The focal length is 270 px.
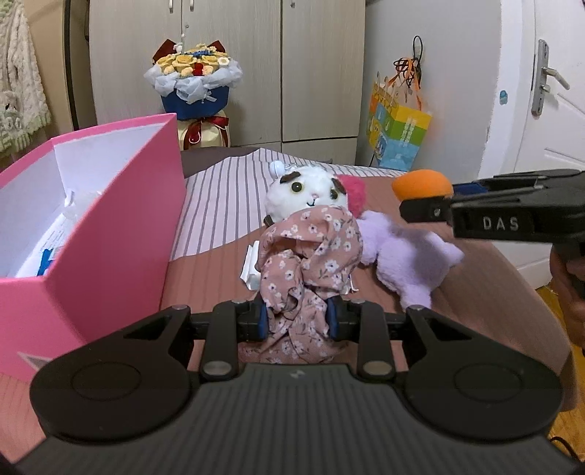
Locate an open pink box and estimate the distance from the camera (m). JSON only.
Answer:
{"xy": [117, 234], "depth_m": 0.127}

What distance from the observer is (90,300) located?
0.091 m

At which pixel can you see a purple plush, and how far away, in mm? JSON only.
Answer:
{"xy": [406, 256], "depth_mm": 202}

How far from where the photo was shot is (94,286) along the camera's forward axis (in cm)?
9.6

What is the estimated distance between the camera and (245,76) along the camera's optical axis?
0.850 metres

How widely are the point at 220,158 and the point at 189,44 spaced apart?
1.971 feet

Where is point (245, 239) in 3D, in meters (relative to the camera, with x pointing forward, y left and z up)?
(0.266, 0.049, -0.014)

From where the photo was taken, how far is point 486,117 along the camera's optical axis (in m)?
0.479

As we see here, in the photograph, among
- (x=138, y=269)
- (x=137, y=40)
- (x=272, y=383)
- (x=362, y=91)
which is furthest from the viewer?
(x=362, y=91)

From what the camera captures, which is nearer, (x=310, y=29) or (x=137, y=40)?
(x=137, y=40)

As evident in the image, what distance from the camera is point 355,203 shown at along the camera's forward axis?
280mm

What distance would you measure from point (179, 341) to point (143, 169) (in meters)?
0.144

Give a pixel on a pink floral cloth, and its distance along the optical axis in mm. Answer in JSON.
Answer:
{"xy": [311, 252], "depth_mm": 124}

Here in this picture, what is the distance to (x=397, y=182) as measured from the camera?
8.33 inches

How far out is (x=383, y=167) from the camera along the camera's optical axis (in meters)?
0.759

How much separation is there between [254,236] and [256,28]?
85.5 centimetres

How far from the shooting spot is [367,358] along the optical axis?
6.3 cm

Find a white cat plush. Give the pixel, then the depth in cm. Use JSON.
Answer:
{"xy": [305, 190], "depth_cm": 22.5}

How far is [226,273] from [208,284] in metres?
0.019

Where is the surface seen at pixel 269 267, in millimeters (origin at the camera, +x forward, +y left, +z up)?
(123, 12, -19)
